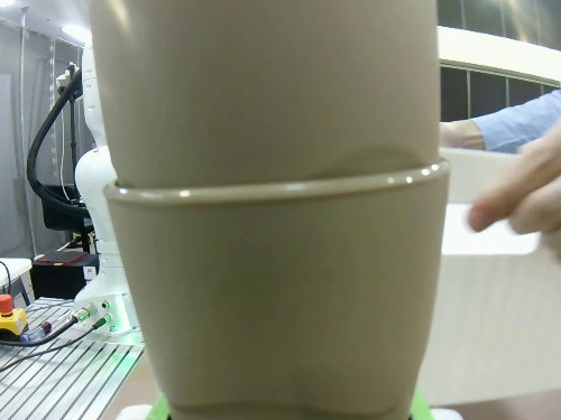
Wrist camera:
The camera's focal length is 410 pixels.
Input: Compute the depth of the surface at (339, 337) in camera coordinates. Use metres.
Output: Around 0.068m
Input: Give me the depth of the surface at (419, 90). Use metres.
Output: Around 0.063m
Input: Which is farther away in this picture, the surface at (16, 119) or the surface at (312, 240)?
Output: The surface at (16, 119)
